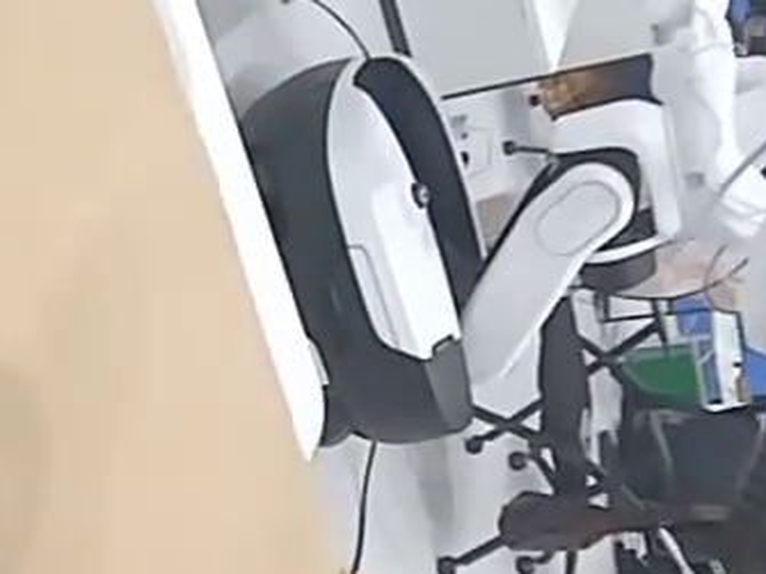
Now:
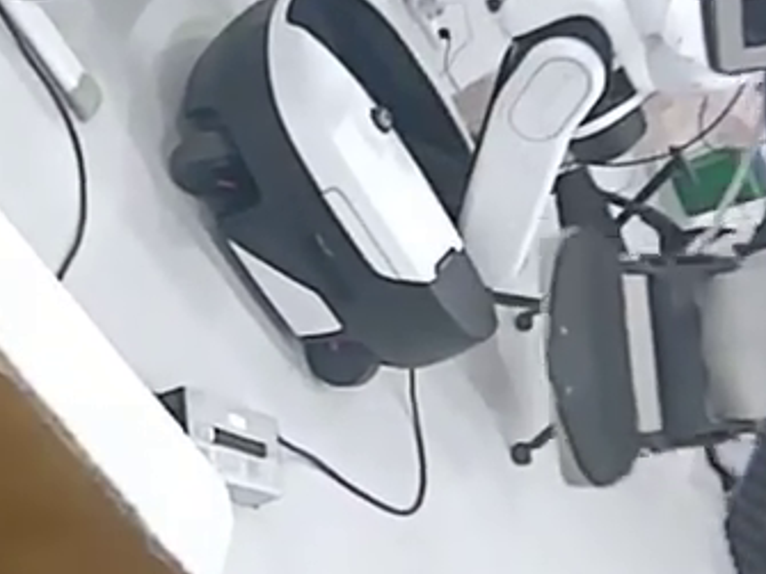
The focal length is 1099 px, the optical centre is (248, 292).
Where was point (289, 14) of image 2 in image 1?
[356, 78]
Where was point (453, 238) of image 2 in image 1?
[453, 327]
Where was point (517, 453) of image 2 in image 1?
[443, 566]
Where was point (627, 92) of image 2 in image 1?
[648, 231]
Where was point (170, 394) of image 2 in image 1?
hidden
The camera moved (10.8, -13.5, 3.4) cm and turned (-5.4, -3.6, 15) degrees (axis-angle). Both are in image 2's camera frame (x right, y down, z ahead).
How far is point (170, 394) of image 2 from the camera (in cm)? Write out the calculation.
Same point in image 1: hidden, so can't triangulate
Estimated depth ≈ 164.4 cm
